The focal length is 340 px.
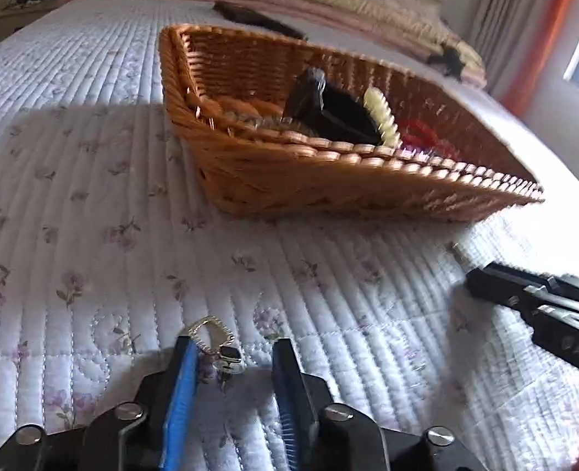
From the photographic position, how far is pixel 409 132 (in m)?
0.286

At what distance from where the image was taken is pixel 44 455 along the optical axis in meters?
0.048

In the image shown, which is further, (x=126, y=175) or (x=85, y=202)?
(x=126, y=175)

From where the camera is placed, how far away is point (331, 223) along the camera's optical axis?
196 millimetres

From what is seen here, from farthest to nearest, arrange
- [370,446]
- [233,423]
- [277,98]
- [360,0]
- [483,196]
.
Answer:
1. [360,0]
2. [277,98]
3. [483,196]
4. [233,423]
5. [370,446]

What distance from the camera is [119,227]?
0.144m

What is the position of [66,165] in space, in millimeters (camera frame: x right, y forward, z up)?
(-126, 162, 43)

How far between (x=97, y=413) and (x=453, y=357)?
0.536ft

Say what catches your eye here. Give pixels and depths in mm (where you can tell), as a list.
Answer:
- wicker basket [354,190]: 162 mm
- chain bracelet [214,339]
- black clip [327,114]
- quilt [24,190]: 139 mm
- quilted bed [24,224]: 126 mm

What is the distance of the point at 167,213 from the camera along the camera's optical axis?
16.0 cm

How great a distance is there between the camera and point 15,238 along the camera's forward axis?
119 mm

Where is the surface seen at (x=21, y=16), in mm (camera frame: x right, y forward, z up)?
(-1065, 867, 973)

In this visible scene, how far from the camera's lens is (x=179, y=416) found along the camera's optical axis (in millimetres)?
76

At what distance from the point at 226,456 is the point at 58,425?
58 millimetres

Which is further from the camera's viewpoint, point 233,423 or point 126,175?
point 126,175

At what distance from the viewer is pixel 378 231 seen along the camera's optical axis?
205mm

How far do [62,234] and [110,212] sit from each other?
27 mm

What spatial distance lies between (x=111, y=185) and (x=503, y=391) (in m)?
0.245
